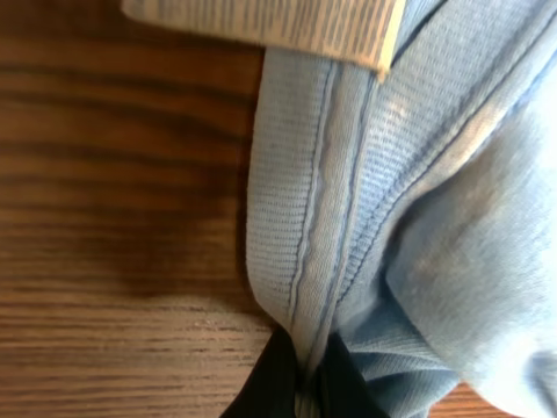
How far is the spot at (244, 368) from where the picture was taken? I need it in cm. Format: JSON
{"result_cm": 10}
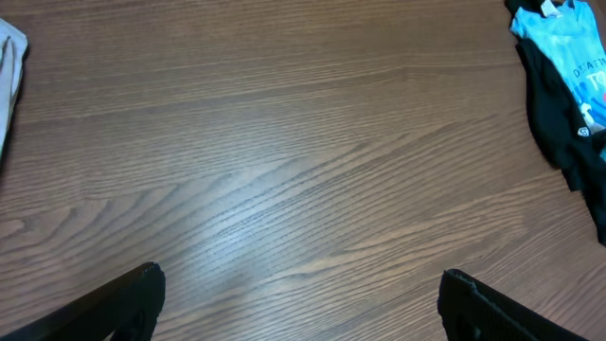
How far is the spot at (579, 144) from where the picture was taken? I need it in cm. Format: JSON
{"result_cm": 51}
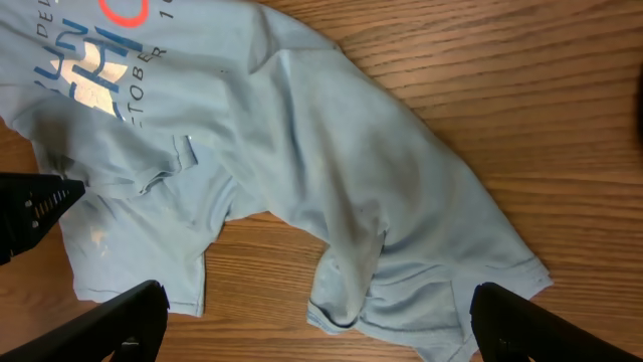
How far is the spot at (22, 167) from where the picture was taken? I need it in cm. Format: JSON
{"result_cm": 40}
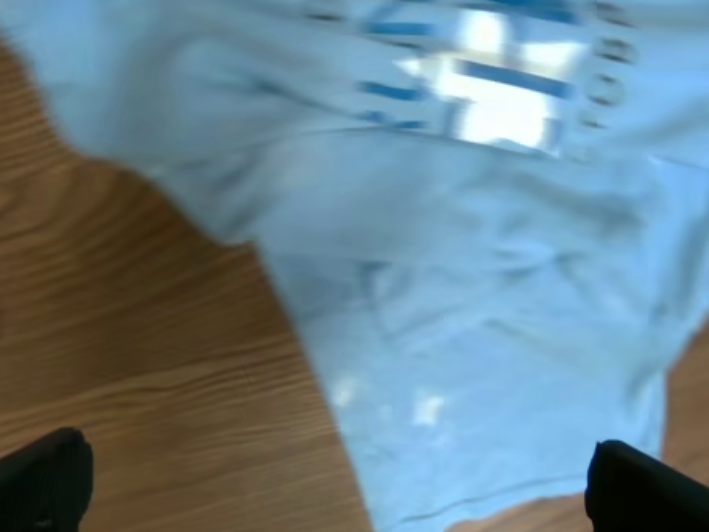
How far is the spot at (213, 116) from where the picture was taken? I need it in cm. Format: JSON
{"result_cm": 27}
